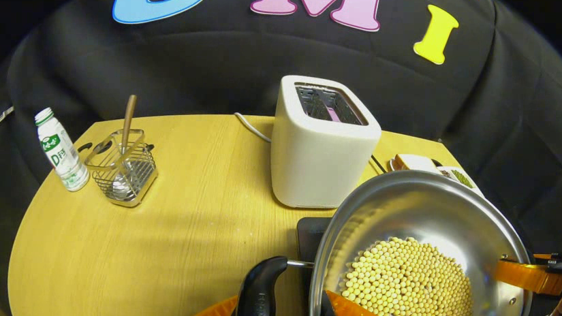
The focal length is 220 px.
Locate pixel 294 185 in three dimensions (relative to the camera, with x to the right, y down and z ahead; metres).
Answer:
(0.019, 0.043, 0.301)

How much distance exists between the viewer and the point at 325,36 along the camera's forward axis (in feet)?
1.726

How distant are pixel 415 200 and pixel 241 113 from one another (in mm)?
588

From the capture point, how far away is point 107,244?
23.3 centimetres

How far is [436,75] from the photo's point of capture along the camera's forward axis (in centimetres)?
60.8

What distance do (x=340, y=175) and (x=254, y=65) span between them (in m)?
0.467

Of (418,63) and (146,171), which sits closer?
(146,171)

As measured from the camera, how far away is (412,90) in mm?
654

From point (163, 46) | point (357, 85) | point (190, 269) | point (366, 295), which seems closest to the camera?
point (366, 295)

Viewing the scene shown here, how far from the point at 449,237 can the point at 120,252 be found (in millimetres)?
456

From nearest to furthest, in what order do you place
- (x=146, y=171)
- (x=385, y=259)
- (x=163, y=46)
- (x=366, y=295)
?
(x=366, y=295) → (x=385, y=259) → (x=146, y=171) → (x=163, y=46)

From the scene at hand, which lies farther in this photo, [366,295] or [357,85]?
[357,85]

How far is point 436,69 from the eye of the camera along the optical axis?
590mm

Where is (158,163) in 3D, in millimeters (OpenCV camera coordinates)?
(-250, 2, 398)

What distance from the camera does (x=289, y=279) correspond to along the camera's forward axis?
23.4 centimetres

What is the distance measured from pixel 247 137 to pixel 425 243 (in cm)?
42.3

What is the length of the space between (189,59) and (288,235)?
58.1cm

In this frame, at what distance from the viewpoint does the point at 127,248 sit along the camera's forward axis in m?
0.238

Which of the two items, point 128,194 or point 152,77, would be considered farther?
point 152,77

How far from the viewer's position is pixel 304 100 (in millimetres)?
369

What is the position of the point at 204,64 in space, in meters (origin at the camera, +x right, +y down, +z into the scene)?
(-0.213, -0.315, 0.550)

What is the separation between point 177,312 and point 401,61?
0.881 m

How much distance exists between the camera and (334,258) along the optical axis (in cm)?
16.3
